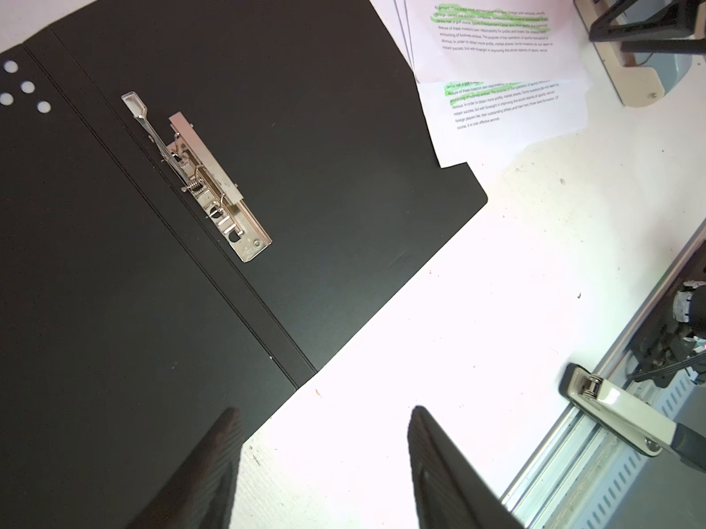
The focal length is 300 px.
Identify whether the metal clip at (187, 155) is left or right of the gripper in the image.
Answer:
Left, as far as I can tell.
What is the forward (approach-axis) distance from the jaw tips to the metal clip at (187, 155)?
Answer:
Looks like 178mm.
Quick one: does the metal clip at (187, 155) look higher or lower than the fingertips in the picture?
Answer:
In the picture, the metal clip at (187, 155) appears higher than the fingertips.
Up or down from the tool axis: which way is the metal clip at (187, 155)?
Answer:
It's up in the gripper's frame.
